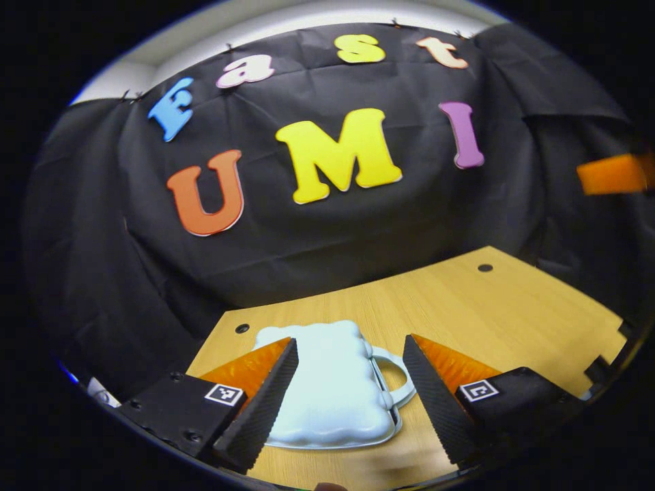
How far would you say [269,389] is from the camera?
84 mm

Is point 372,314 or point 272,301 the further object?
point 272,301

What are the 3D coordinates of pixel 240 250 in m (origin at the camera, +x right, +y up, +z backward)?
(-0.301, -0.019, -0.711)

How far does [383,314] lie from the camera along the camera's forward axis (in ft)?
1.741

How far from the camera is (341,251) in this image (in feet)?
2.320

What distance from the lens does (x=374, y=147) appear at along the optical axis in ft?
1.992

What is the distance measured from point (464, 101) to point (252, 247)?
1.004 meters

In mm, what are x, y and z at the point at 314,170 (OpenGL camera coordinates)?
(-43, 260, -635)

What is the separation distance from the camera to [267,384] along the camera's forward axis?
0.085 metres

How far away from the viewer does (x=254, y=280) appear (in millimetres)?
739

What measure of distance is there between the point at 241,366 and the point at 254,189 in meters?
0.652

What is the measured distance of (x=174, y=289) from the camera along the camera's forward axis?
744mm

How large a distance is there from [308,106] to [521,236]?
99.5 cm

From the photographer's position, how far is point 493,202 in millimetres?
624

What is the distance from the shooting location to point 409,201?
25.60 inches

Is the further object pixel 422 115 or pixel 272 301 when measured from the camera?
pixel 272 301

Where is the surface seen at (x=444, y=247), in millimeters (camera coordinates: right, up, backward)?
(418, -8, -703)

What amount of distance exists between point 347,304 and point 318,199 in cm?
37.2

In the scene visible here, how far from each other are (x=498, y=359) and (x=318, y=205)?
0.653 metres

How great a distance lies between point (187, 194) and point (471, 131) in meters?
1.064

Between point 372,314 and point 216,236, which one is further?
point 216,236
